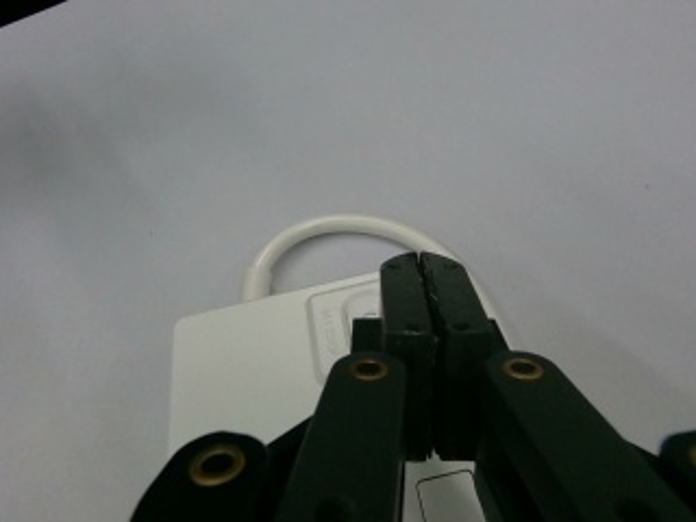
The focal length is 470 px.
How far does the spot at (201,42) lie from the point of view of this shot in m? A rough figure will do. 0.28
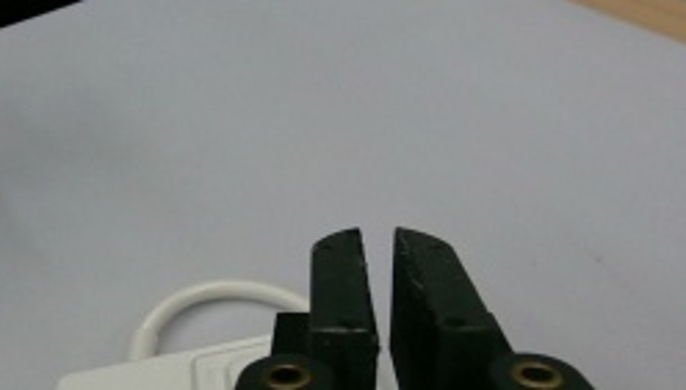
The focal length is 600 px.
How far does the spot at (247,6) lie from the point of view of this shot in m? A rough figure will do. 0.41
